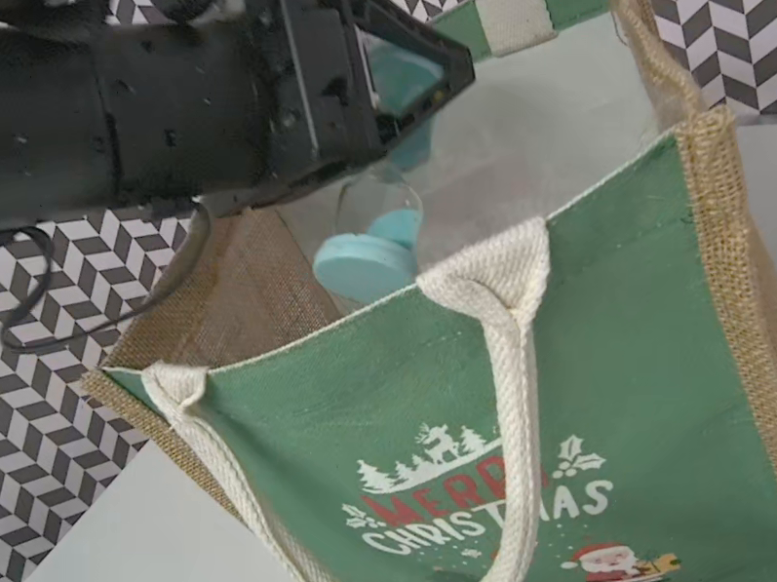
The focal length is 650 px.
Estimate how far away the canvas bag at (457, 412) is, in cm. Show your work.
True size ~ 19.1 cm
Edge pixels: (249, 527), (762, 246)
Size in the image = sqrt((762 - 249)**2 + (527 - 246)**2) = 585 px
Distance from the camera = focal length * true size / size in the image = 650 * 19.1 / 585 = 21.2 cm
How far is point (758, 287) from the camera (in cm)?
19.0
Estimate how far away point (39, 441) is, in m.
0.684
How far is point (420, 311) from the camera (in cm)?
19.4
